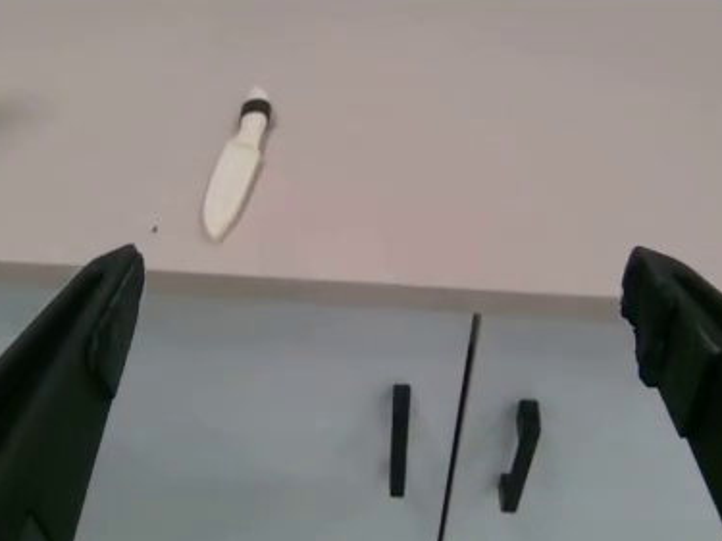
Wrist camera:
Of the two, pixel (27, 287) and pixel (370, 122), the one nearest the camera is pixel (27, 287).
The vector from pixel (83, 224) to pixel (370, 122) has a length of 22 centimetres.
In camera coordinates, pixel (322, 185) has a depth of 40 centimetres.
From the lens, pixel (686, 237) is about 36 centimetres away.
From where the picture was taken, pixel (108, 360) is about 10 centimetres away.
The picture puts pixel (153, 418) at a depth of 47 centimetres.
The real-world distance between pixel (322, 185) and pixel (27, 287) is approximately 19 centimetres.
